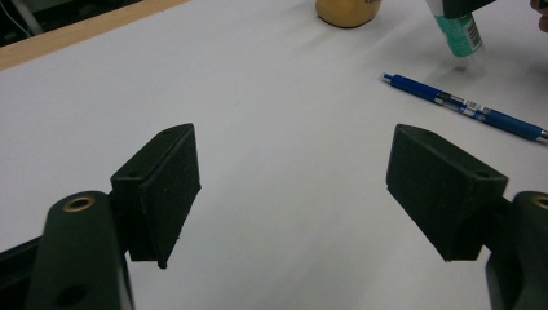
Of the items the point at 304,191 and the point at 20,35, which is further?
the point at 20,35

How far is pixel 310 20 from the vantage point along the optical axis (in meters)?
0.357

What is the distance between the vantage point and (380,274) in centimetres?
16.0

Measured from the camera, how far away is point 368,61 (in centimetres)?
29.9

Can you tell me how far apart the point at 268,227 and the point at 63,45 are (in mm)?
354

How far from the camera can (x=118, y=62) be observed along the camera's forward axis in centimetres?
29.4

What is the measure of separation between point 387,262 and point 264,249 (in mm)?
73

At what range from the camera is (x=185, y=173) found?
3.76 inches

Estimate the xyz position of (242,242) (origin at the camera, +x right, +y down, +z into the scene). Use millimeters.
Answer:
(-19, 54, 172)

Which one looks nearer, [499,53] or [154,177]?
[154,177]

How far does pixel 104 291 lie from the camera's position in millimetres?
48

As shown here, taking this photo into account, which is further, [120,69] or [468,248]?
[120,69]

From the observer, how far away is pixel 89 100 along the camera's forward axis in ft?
0.839

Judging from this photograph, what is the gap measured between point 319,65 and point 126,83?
0.642ft

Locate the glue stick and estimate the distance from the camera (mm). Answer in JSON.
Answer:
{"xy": [460, 35], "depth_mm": 246}

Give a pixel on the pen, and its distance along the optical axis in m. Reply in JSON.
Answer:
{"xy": [465, 107], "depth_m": 0.243}

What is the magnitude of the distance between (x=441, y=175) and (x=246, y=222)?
0.408ft

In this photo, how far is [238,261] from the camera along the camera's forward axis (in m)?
0.164

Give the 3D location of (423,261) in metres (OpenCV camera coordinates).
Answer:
(0.089, 0.064, 0.165)
